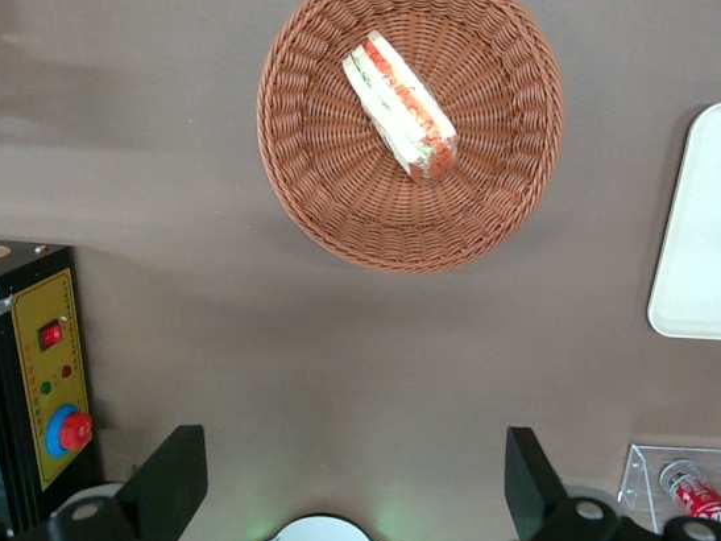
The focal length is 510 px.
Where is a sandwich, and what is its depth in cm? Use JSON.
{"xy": [398, 103], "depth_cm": 44.1}
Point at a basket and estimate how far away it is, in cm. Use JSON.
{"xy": [328, 185], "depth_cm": 54.8}
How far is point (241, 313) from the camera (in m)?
0.610
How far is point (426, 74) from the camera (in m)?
0.521
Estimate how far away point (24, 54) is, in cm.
52.4
